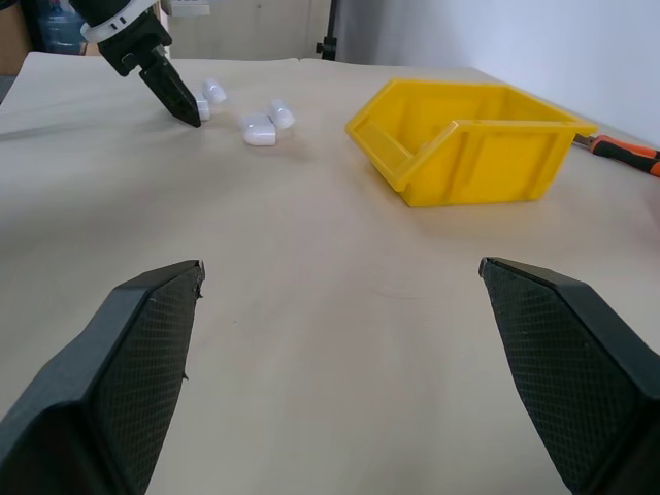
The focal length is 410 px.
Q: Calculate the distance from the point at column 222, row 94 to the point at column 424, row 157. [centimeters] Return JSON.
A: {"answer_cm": 30.1}
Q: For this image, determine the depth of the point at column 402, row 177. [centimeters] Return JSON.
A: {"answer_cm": 34.0}
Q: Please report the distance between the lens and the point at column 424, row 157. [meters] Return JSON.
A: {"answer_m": 0.328}
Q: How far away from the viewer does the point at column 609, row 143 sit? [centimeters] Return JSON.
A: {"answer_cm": 54.2}
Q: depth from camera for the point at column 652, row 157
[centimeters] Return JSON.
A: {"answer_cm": 52.3}
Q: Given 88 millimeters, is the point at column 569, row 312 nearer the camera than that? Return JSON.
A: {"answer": true}
